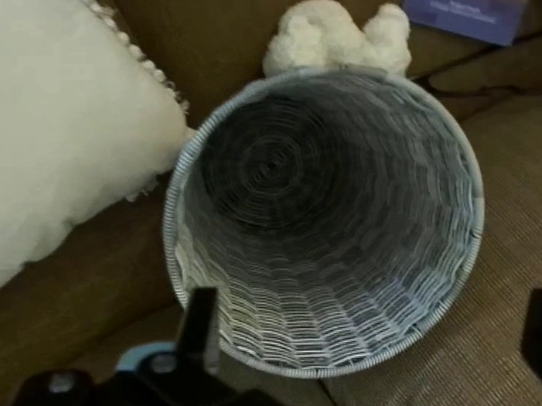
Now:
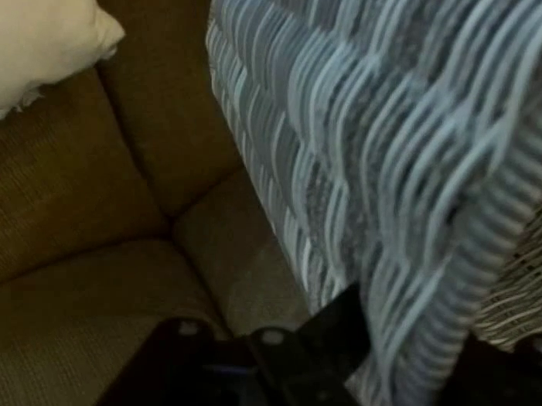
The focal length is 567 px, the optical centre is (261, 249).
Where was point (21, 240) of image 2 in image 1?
[145, 289]
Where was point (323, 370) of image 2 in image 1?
on the gripper
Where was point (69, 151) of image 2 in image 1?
hidden
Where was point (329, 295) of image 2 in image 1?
on the gripper
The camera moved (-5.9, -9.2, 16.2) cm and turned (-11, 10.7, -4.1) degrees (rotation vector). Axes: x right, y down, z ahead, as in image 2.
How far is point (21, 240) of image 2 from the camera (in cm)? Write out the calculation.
Match in image 1: (145, 289)
Lens distortion: small
Without the rotation = (145, 289) rotated by (11, -10.7, 4.1) degrees = (29, 166)
Parallax in y = 166 − 240 = -74 px
Pixels from centre = 166 − 249 = -83 px
Depth = (focal length × move down − pixels from centre × move ahead) / parallax = (567 × (-9.2) − (-83) × 16.2) / (-74) = (-5216.4 − (-1344.6)) / (-74) = -3871.8 / (-74) = 52.3 cm
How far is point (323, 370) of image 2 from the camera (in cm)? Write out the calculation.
Match in image 1: it moves with the camera, so can't triangulate
Depth ≈ 10.9 cm
